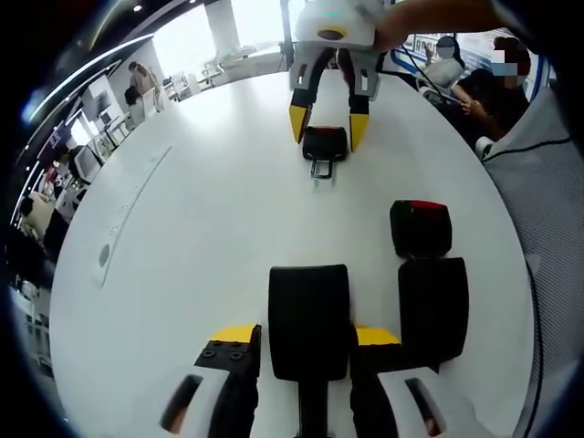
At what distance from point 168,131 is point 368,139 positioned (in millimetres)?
472

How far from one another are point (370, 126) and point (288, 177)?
0.164 metres

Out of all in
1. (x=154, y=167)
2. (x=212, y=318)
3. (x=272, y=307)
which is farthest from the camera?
(x=154, y=167)

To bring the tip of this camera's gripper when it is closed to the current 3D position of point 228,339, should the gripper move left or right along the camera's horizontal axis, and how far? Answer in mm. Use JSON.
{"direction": "left", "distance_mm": 41}

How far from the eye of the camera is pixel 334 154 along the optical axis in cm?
19.7

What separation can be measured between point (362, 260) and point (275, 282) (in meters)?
0.072

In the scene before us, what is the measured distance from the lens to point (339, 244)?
0.508 ft

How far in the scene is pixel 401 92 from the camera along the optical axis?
13.59 inches

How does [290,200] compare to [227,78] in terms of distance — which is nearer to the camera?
[290,200]

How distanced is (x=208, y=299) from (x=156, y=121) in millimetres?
724

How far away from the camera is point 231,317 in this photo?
132 mm

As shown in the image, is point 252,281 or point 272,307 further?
point 252,281

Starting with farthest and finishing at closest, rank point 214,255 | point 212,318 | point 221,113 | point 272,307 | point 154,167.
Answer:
point 221,113, point 154,167, point 214,255, point 212,318, point 272,307

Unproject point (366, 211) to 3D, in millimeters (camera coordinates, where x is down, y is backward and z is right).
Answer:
(-19, -169, 59)

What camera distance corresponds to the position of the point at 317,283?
112 millimetres

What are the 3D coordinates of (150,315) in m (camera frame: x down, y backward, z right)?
(0.080, -0.130, -0.146)

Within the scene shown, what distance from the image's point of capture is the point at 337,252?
0.497 feet

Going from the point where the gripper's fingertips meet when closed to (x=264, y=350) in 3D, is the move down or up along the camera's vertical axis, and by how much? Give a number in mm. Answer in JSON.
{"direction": "down", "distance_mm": 28}

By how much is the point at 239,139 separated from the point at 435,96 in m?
1.154

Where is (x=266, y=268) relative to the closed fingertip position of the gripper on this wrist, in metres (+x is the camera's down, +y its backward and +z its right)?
(-0.030, -0.035, -0.032)

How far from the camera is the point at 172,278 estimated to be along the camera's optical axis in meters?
0.152

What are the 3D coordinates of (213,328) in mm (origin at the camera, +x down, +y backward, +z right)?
(76, -126, -70)

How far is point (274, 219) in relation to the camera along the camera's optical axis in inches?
6.83

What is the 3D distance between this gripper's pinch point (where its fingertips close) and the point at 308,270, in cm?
3.5

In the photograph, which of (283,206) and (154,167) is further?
(154,167)

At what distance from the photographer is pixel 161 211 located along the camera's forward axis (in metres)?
0.202

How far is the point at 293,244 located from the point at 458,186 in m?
0.212
